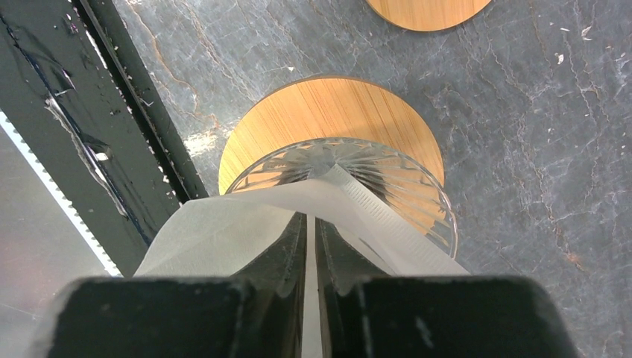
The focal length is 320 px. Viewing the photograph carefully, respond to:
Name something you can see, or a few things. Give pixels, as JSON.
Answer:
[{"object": "coffee filter", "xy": [223, 236]}, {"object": "dripper", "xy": [422, 197]}]

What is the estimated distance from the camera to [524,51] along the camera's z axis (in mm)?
275

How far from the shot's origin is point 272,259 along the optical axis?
90 millimetres

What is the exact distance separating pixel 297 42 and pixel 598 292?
45.8 cm

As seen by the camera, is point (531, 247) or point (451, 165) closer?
point (451, 165)

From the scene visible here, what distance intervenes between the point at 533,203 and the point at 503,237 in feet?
0.160

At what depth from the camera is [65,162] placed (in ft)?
1.052

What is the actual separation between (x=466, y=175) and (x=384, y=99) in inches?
8.51

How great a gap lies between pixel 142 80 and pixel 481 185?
13.64 inches

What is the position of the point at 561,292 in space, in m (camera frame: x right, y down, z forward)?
(0.303, 0.139, 0.391)

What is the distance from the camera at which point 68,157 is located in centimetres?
31.8

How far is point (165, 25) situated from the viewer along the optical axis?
27.1 cm

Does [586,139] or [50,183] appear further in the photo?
[50,183]

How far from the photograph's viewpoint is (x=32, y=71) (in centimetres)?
28.3

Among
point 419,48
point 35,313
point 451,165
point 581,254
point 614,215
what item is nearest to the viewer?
point 419,48

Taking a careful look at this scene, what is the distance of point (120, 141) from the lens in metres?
0.314

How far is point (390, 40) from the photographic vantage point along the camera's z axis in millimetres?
273

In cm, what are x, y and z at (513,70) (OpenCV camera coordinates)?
(17.6, -9.7, 28.1)
